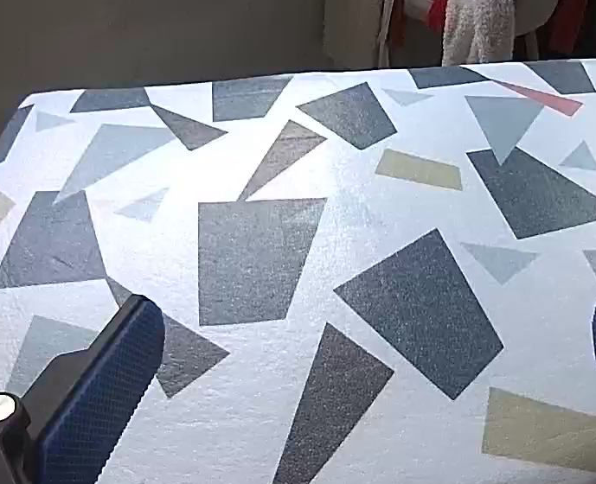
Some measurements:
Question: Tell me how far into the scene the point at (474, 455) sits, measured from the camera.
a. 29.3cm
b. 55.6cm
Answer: a

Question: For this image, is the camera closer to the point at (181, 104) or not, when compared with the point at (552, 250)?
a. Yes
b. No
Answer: b

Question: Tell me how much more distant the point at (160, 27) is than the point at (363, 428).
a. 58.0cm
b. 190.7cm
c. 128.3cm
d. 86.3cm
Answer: d

